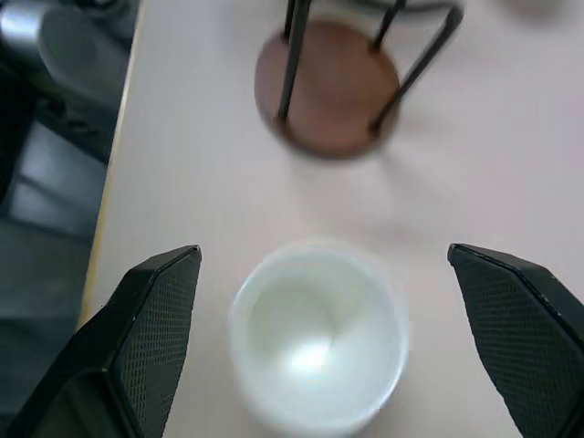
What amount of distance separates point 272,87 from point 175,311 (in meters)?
0.201

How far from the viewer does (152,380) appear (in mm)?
69

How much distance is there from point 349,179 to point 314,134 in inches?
1.52

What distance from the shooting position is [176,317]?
84mm

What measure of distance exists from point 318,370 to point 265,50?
216mm

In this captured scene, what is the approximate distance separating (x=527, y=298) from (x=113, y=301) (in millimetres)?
80

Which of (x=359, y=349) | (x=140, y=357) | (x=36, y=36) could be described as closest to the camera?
(x=140, y=357)

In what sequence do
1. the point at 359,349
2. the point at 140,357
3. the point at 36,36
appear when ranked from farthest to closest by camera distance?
the point at 36,36 → the point at 359,349 → the point at 140,357

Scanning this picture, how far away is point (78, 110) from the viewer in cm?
44.5

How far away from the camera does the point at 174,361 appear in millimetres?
81

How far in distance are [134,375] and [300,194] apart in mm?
188

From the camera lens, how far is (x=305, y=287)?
22.3cm

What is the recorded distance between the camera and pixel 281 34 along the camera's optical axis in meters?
0.260

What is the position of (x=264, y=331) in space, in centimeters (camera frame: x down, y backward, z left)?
(6.6, -21.3, 1.4)

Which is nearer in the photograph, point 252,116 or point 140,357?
point 140,357

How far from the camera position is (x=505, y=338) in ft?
0.254

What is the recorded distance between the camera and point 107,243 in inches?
8.71

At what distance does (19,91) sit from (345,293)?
16.15 inches

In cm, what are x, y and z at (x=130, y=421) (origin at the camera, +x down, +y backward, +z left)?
(3.5, -6.2, 2.7)

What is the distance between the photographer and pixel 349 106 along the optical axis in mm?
253

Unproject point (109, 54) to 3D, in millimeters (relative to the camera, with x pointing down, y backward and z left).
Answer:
(-192, -413, 206)

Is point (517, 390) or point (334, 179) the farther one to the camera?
point (334, 179)

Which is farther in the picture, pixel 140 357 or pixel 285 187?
pixel 285 187
